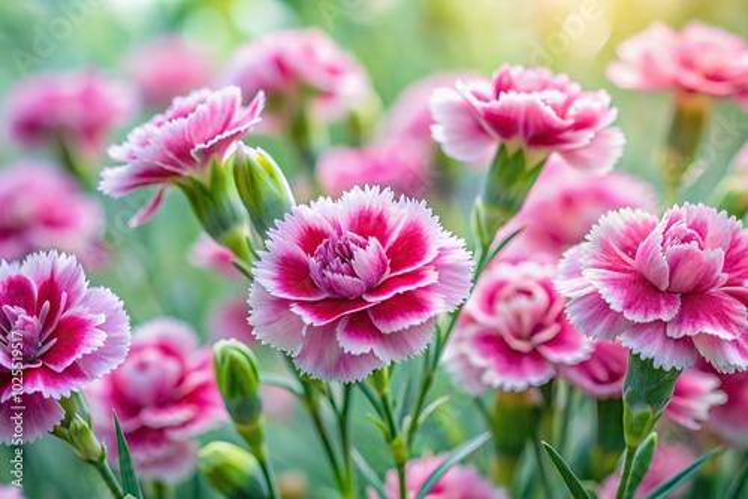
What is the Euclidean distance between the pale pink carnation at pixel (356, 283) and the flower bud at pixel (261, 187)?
44 mm

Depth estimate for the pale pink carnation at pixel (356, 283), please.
304 mm

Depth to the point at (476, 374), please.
364 mm

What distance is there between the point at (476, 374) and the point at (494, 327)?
13 mm

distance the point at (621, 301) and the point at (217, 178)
107 mm

